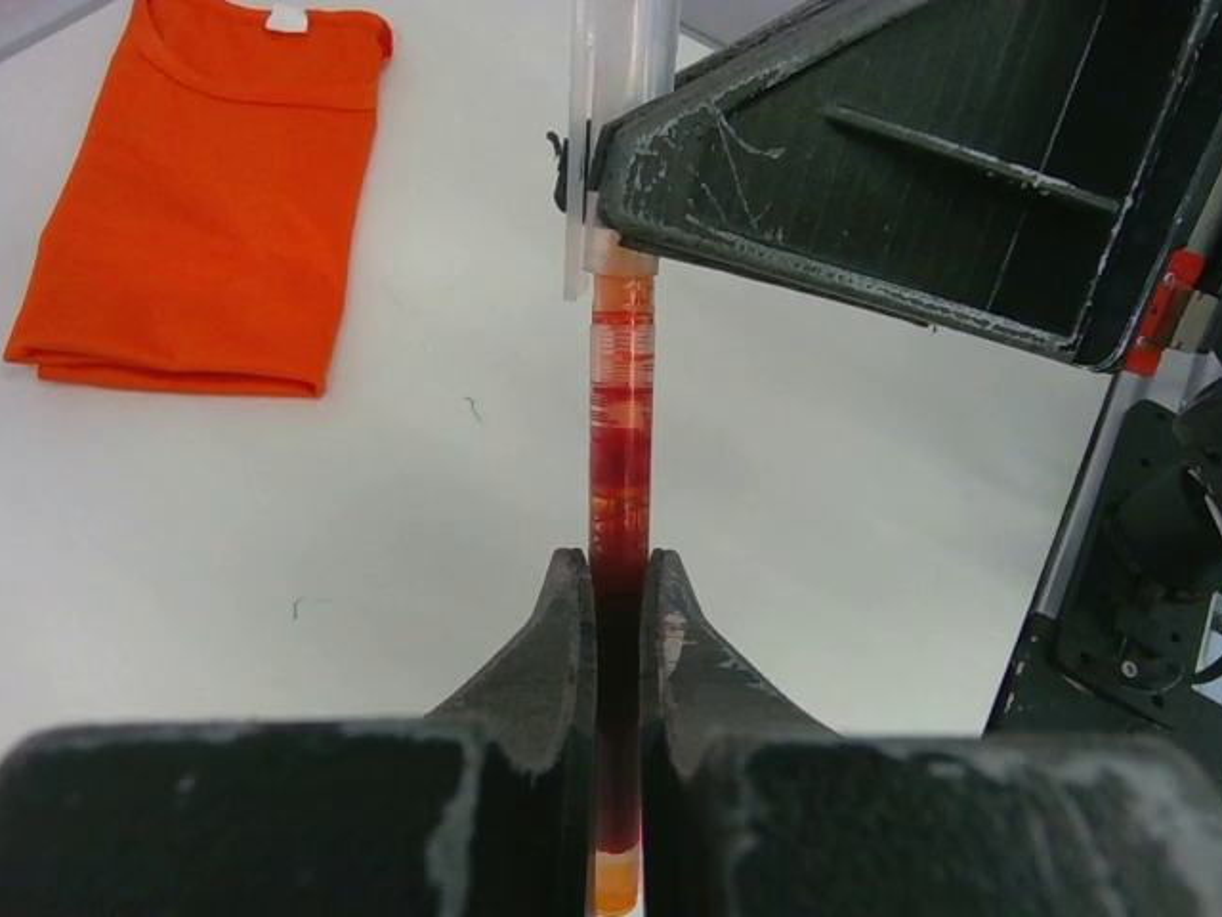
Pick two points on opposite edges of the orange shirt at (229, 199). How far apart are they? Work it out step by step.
Actual size ≈ 15.1 cm
Endpoints: (74, 171), (353, 223)
Size in pixels = sqrt((353 - 74)^2 + (223 - 171)^2) = 284 px
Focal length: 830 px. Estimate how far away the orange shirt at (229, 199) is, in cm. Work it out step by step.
Distance = focal length * actual size / size in pixels = 830 * 15.1 / 284 = 44.1 cm
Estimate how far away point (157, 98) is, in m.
0.490
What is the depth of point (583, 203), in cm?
11.4
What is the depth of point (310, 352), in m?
0.430
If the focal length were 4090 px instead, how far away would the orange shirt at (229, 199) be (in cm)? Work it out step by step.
Distance = focal length * actual size / size in pixels = 4090 * 15.1 / 284 = 217.5 cm
